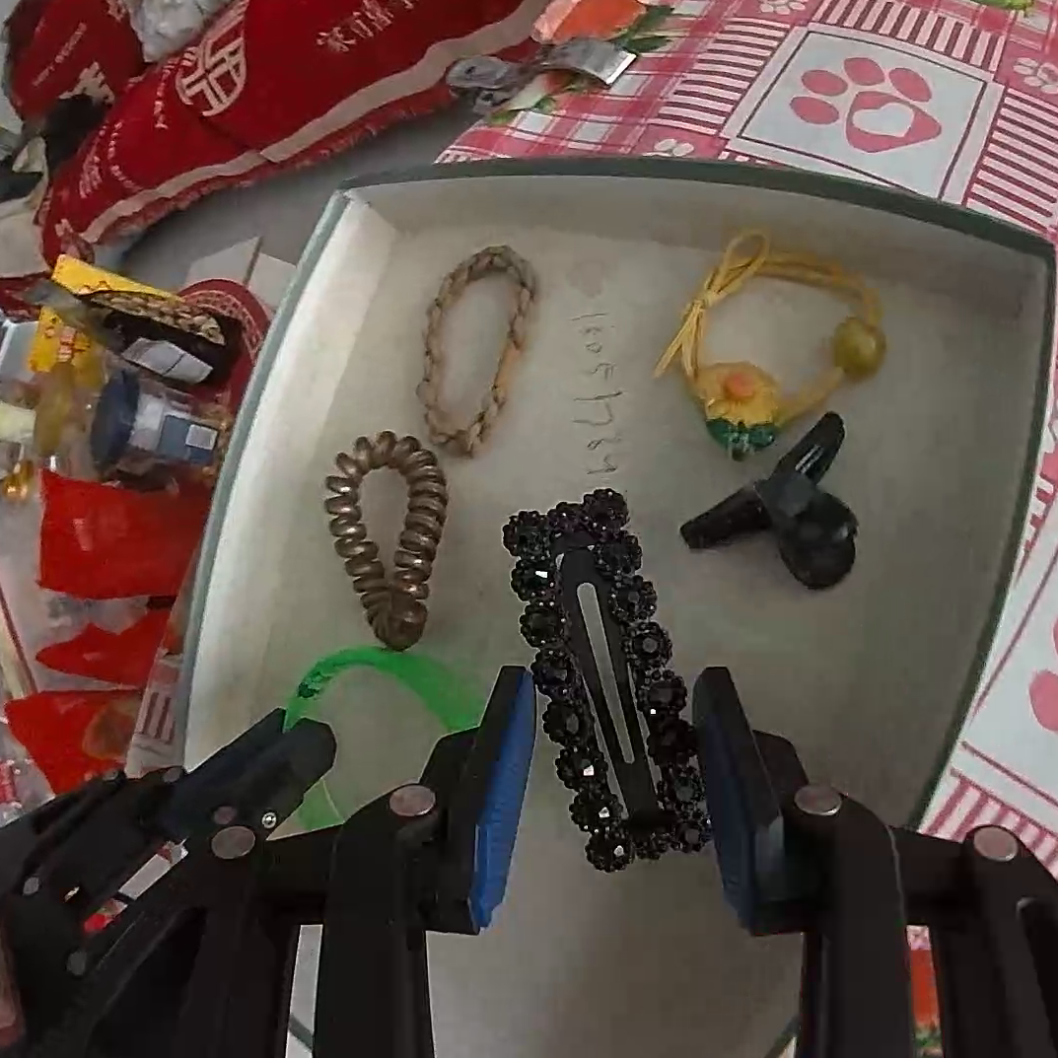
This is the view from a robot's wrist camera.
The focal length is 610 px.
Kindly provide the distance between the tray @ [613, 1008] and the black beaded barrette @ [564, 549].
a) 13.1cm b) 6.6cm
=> a
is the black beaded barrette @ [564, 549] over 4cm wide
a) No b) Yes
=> a
